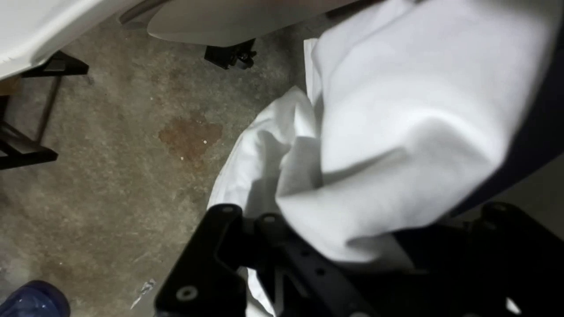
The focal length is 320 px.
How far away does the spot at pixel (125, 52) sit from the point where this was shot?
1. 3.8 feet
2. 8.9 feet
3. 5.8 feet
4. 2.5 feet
1.
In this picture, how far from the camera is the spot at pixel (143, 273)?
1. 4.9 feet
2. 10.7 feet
1.
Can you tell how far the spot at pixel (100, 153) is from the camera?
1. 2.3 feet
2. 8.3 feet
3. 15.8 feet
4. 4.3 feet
4.
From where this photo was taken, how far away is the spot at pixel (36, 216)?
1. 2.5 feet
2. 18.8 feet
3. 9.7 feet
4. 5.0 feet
4.
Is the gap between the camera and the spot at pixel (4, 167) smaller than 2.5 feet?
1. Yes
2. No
2.
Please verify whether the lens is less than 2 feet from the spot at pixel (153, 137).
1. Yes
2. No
2.
